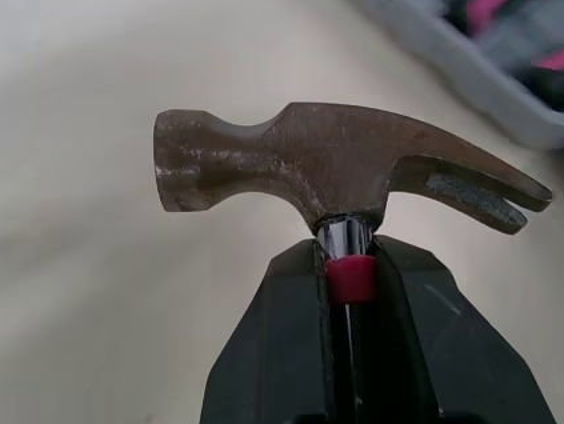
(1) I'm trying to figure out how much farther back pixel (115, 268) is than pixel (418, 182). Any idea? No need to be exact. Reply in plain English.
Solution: Around 4 cm deeper.
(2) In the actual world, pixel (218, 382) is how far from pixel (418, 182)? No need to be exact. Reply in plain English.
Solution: Straight line: 6 cm.
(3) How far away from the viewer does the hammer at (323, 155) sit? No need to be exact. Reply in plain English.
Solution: Looks like 10 cm.
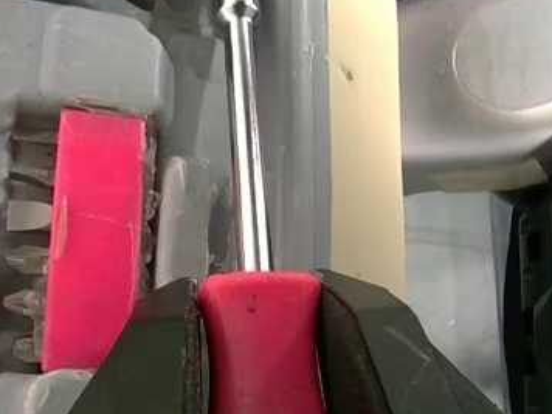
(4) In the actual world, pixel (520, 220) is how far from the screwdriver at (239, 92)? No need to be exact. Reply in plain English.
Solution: Straight line: 21 cm.
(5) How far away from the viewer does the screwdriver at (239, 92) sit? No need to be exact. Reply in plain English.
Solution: Looks like 12 cm.
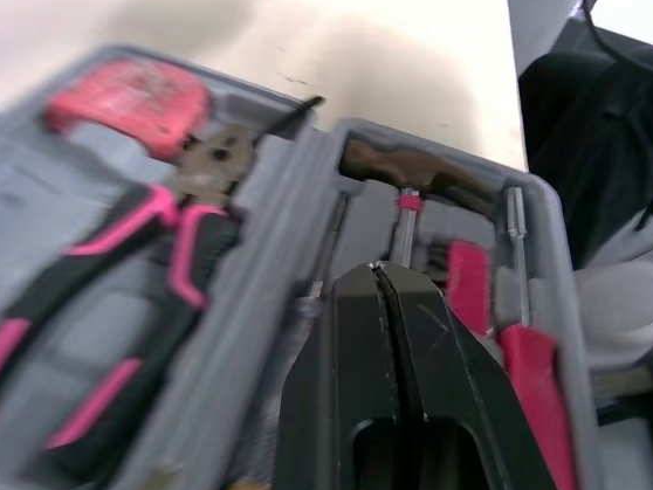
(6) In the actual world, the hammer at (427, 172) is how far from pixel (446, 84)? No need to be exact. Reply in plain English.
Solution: Straight line: 14 cm.
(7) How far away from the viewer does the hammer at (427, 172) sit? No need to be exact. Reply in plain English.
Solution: Looks like 22 cm.
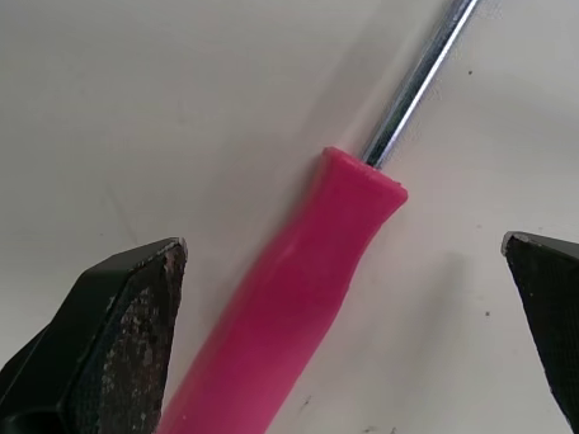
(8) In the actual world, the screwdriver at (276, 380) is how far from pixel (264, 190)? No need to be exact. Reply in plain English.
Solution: Straight line: 4 cm.
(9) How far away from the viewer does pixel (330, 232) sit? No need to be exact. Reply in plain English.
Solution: Looks like 11 cm.
